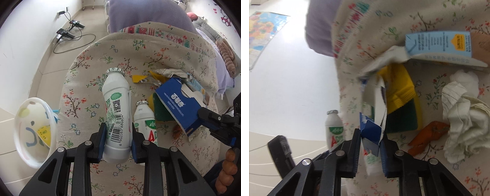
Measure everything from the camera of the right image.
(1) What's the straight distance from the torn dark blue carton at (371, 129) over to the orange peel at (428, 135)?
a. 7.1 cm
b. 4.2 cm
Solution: a
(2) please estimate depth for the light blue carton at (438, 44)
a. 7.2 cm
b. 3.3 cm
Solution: a
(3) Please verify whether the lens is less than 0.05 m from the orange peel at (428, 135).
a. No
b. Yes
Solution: a
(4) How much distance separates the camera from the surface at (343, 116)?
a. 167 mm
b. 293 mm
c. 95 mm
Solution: b
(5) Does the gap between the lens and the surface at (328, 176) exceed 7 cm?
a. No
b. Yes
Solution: a
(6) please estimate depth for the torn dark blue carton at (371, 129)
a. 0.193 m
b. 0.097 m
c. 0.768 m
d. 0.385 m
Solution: b
